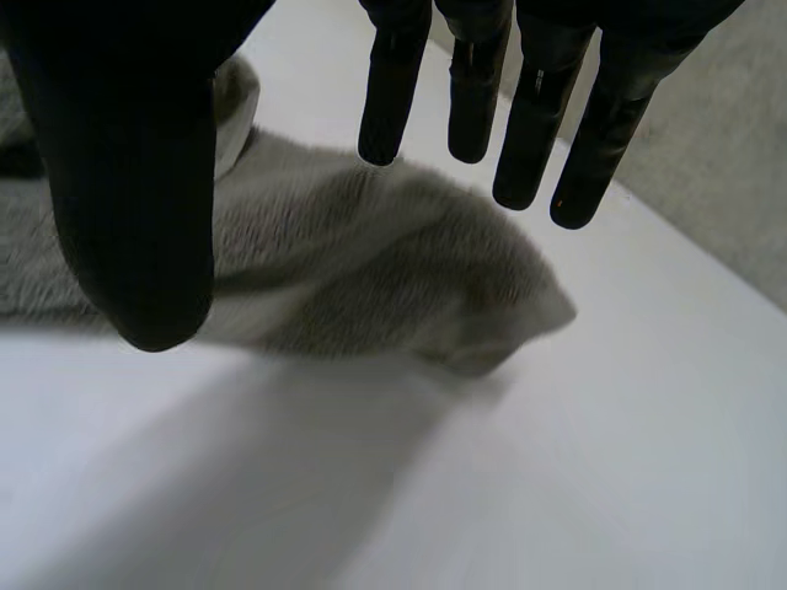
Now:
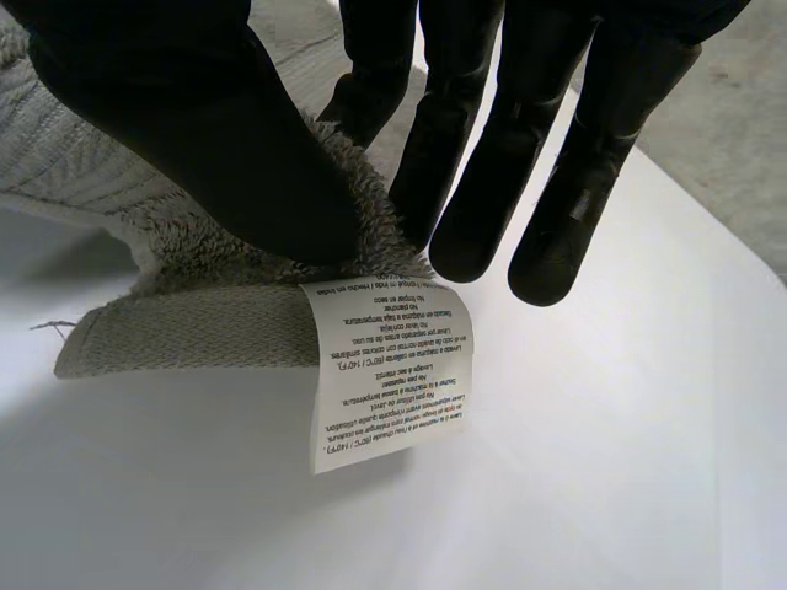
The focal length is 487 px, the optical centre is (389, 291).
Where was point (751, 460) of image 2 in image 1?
out of view
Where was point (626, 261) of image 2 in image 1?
[740, 399]
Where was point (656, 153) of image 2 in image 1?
[748, 275]
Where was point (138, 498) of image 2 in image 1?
out of view
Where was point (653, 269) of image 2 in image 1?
[766, 406]
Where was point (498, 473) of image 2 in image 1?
out of view
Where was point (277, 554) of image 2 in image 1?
out of view
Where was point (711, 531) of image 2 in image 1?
out of view
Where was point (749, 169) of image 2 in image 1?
out of view
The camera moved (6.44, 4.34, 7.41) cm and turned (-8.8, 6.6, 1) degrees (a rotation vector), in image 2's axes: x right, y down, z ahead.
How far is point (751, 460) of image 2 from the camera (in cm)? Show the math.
Match in image 1: out of view, so can't triangulate
Depth ≈ 29.2 cm
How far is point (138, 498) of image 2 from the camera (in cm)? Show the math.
Match in image 1: out of view, so can't triangulate
Depth ≈ 12.0 cm
